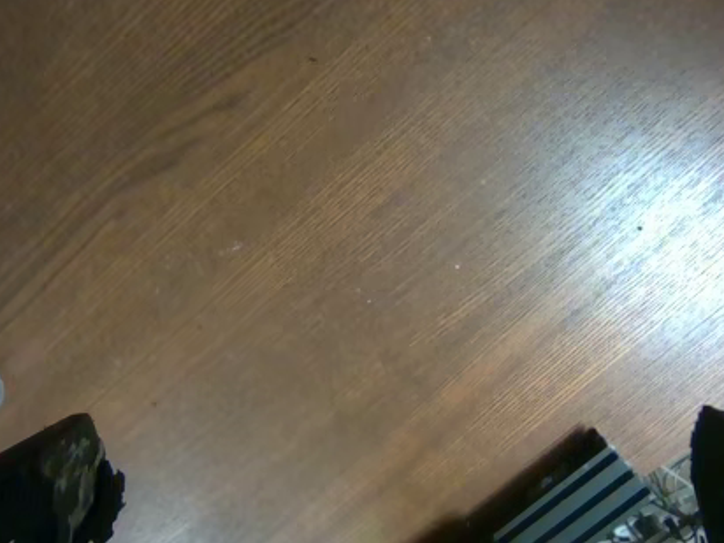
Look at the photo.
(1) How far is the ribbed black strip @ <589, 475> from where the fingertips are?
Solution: ~356 mm
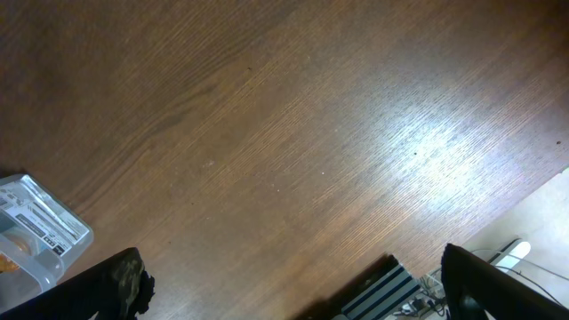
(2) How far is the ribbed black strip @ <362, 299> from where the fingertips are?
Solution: ~356 mm
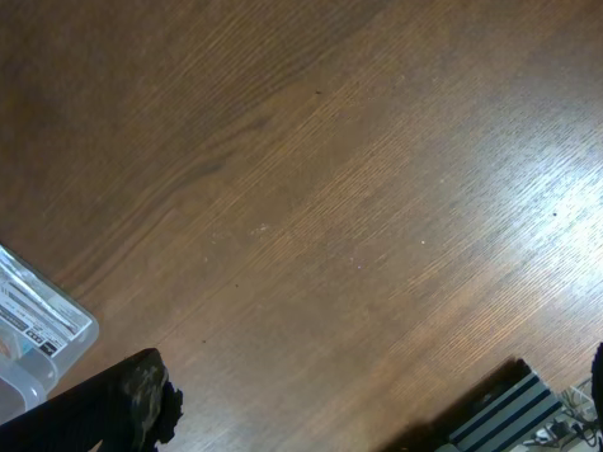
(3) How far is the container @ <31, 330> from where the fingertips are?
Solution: ~313 mm
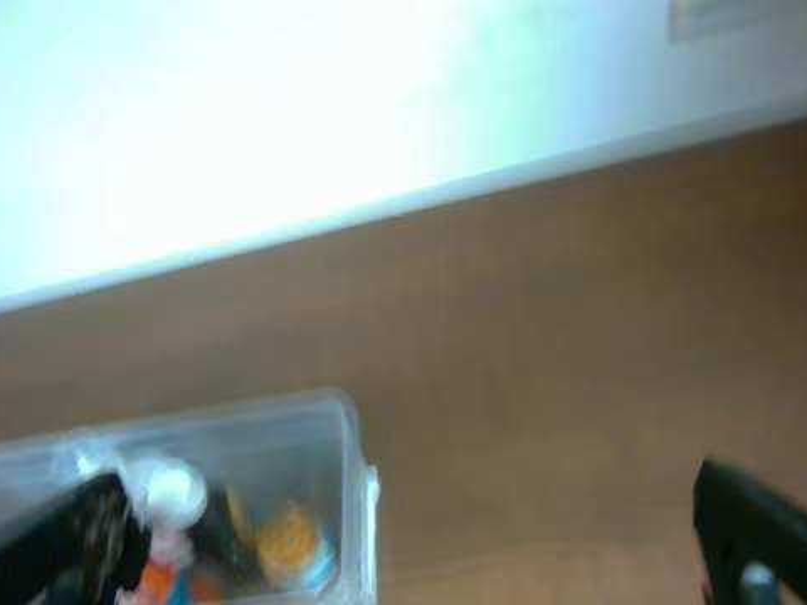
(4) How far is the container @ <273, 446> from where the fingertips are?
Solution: ~318 mm
